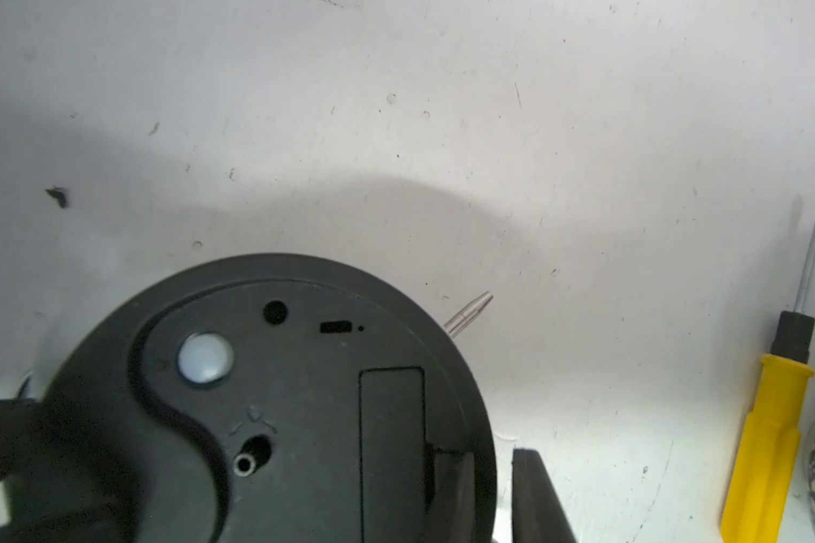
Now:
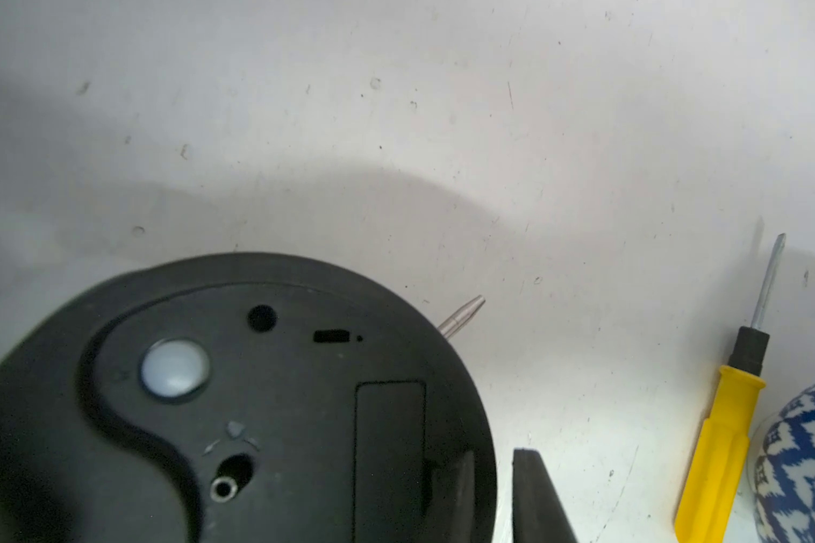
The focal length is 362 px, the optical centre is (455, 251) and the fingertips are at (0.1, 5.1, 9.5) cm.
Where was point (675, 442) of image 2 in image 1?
[716, 437]
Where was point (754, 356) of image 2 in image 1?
[799, 342]
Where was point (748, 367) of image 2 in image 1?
[793, 354]
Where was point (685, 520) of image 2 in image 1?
[732, 522]
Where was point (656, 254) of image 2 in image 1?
[679, 242]
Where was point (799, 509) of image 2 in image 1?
out of view
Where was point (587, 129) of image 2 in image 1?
[595, 124]
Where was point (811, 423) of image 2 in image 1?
out of view
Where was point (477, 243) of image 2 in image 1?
[492, 239]
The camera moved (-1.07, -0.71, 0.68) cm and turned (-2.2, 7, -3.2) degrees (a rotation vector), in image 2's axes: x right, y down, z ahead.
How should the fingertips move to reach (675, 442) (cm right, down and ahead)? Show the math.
Same point in image 1: (716, 437)
Lens distortion: small
With the camera's turn undone = (716, 437) rotated by (2.2, -7, 3.2) degrees = (641, 419)
Disparity in x = 641 − 675 = -34 px
Pixels from centre = 641 − 455 = 186 px
Depth = (focal length × move right − pixels from centre × move ahead) ÷ disparity = (362 × (-1.07) − 186 × 0.68) ÷ (-34) = (-387.34 − 126.48) ÷ (-34) = -513.82 ÷ (-34) = 15.1 cm
Right of the camera ≈ 9.2 cm
Down from the camera ≈ 7.4 cm
Offset = (right, down, depth) − fingertips = (9.2, 7.4, 15.1) − (0.1, 5.1, 9.5) = (9.1, 2.3, 5.6) cm
Would closing now pinch that exact spot? no
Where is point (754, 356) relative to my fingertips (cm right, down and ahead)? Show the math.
Same point in image 1: (799, 342)
Lens distortion: small
With the camera's turn undone = (799, 342) rotated by (2.2, -7, 3.2) degrees = (716, 335)
Disparity in x = 716 − 754 = -38 px
Pixels from centre = 716 − 455 = 261 px
Depth = (focal length × move right − pixels from centre × move ahead) ÷ disparity = (362 × (-1.07) − 261 × 0.68) ÷ (-38) = (-387.34 − 177.48) ÷ (-38) = -564.82 ÷ (-38) = 14.9 cm
Right of the camera ≈ 12.3 cm
Down from the camera ≈ 4.0 cm
Offset = (right, down, depth) − fingertips = (12.3, 4.0, 14.9) − (0.1, 5.1, 9.5) = (12.2, -1.1, 5.4) cm
Would closing now pinch that exact spot? no
